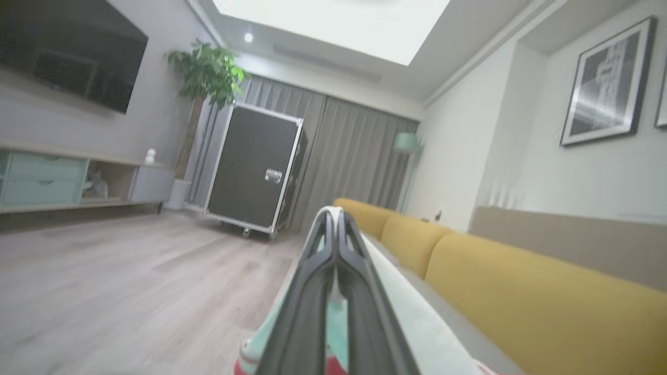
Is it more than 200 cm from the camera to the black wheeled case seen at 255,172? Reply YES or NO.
YES
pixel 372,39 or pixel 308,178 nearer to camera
pixel 372,39
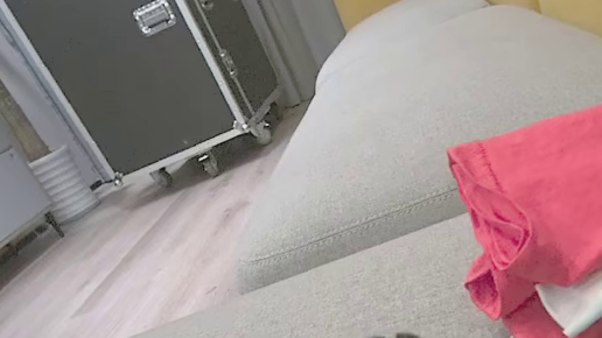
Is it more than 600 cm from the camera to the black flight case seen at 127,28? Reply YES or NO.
NO
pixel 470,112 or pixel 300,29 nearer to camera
pixel 470,112
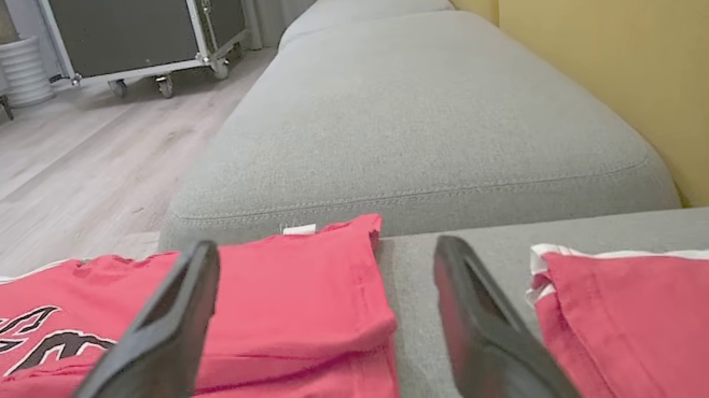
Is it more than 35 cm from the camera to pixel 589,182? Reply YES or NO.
YES
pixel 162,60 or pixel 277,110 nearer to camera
pixel 277,110
